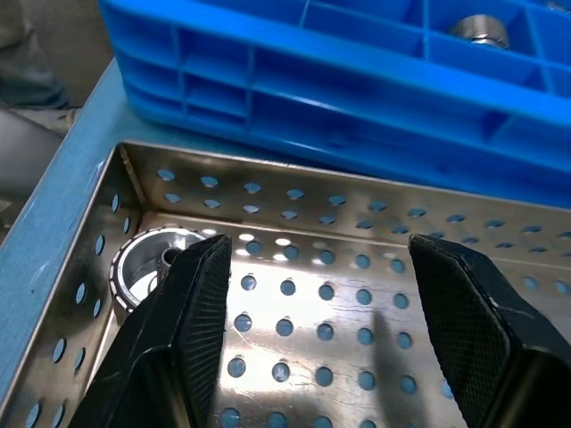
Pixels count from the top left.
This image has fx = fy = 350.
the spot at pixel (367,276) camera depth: 13.1 cm
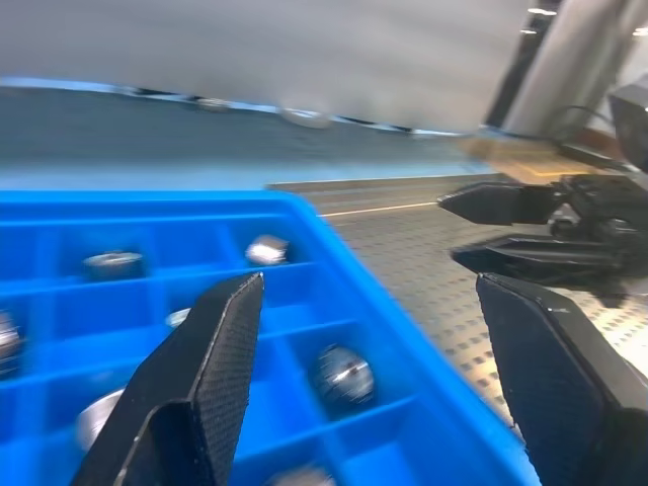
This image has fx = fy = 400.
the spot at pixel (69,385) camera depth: 16.3 cm
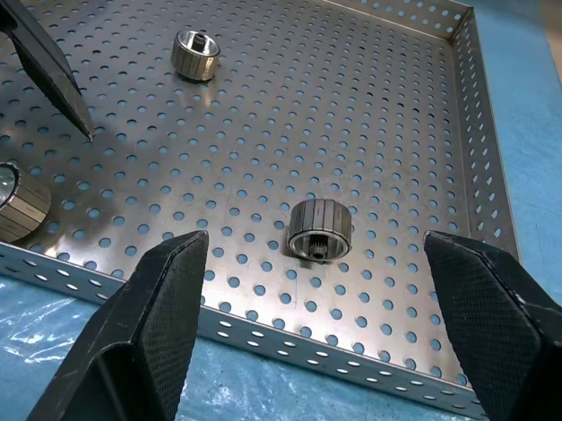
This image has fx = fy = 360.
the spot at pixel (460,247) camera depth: 8.5 cm
